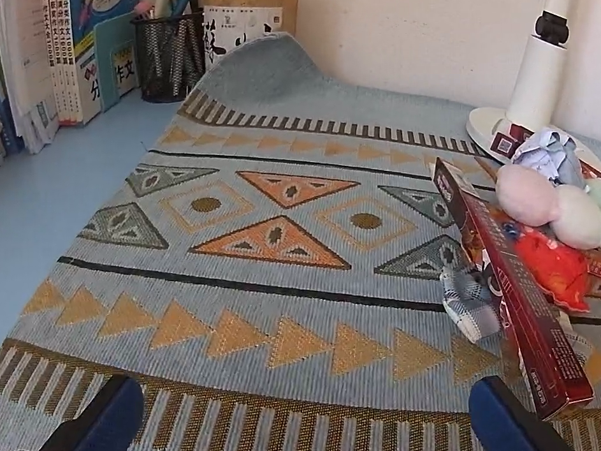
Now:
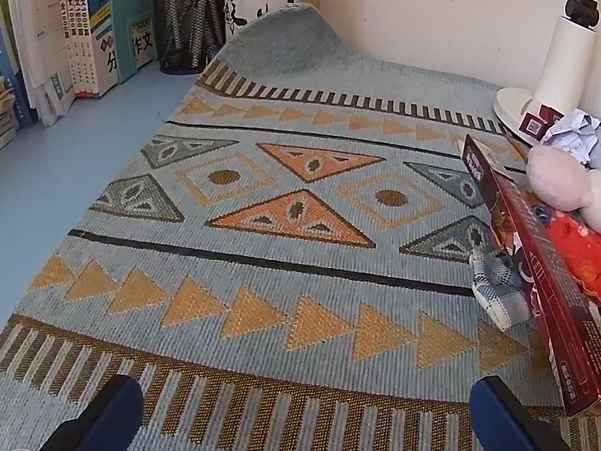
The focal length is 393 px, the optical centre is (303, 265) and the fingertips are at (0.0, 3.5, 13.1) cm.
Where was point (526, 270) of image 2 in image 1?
[495, 285]
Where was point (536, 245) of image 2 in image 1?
[503, 260]
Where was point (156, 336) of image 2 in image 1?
[145, 357]
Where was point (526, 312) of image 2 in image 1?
[495, 324]
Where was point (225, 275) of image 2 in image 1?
[209, 298]
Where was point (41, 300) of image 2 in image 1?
[33, 324]
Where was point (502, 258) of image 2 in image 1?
[473, 274]
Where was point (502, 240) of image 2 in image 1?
[472, 257]
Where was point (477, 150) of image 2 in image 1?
[446, 172]
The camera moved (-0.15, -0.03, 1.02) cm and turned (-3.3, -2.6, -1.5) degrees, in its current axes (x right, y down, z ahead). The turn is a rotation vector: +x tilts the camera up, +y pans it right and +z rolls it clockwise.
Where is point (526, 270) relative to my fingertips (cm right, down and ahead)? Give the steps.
Match in image 1: (495, 285)
Lens distortion: too large to triangulate
Depth ≈ 14.5 cm
Right of the camera ≈ 9.3 cm
Down from the camera ≈ 0.2 cm
From the fingertips = (right, down, depth) − fingertips = (9.3, 0.2, 14.5) − (0.0, 3.5, 13.1) = (9.3, -3.3, 1.4) cm
Would the fingertips close on that exact spot? no
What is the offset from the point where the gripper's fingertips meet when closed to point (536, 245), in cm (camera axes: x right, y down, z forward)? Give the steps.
Match in image 1: (503, 260)
Lens distortion: too large to triangulate
Depth ≈ 14.3 cm
Right of the camera ≈ 9.8 cm
Down from the camera ≈ -0.8 cm
From the fingertips = (right, down, depth) − fingertips = (9.8, -0.8, 14.3) − (0.0, 3.5, 13.1) = (9.8, -4.3, 1.2) cm
Would the fingertips close on that exact spot? no
